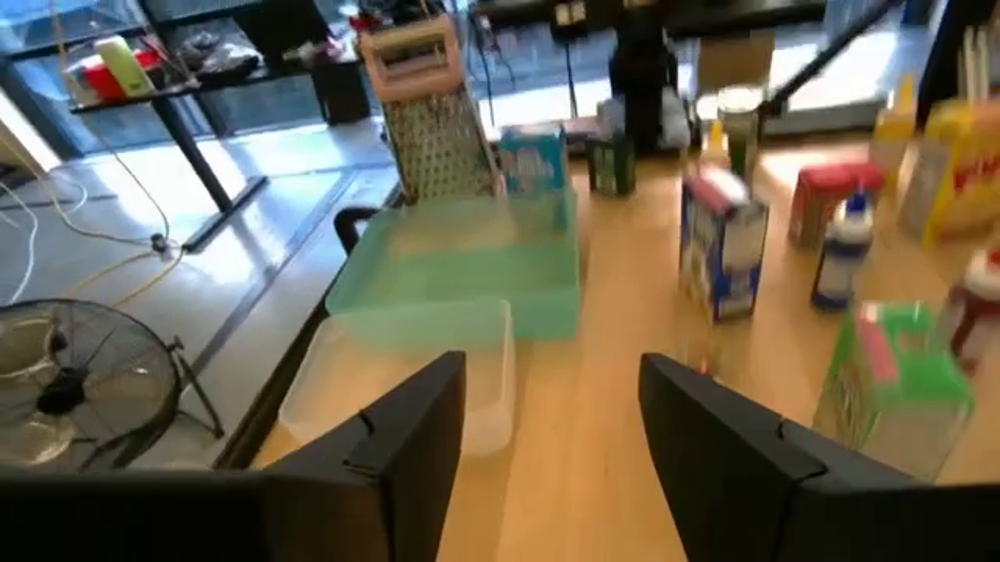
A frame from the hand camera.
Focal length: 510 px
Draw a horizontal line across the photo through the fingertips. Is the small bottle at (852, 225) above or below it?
above

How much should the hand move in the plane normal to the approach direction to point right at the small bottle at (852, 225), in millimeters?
right by 268, down by 36

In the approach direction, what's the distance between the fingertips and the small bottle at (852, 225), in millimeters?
300

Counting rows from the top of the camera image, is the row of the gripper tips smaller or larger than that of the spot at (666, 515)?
smaller

